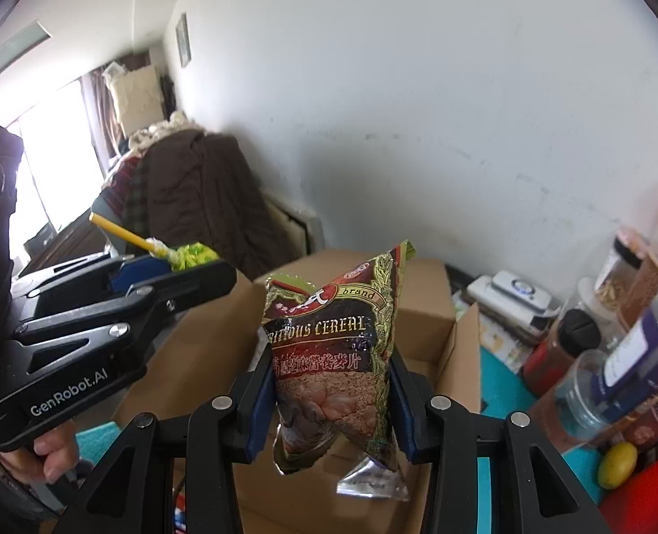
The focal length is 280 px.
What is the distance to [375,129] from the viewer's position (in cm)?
48.0

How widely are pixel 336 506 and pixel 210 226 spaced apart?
0.673 metres

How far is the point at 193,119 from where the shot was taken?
1630 millimetres

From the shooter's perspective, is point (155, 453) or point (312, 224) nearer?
point (155, 453)

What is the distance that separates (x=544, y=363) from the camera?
0.229m

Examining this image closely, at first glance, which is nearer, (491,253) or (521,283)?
(521,283)

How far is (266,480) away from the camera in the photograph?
0.210m

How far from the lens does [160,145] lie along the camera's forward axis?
1.897 ft

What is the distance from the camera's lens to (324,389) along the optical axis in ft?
0.263

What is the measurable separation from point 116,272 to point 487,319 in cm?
42.3

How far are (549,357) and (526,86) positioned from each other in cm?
32.9

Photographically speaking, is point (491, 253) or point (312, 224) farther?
point (312, 224)

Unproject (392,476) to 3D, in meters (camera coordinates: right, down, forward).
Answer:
(0.053, 0.174, 0.176)

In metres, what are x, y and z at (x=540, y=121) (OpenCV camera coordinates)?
(0.263, -0.186, 0.233)

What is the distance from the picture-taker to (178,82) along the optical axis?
5.344ft

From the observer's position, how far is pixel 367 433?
76 millimetres

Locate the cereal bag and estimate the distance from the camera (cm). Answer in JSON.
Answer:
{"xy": [333, 351], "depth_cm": 8.7}

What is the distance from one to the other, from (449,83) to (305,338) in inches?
16.22

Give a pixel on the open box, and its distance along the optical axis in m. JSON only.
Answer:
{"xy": [454, 351], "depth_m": 0.230}
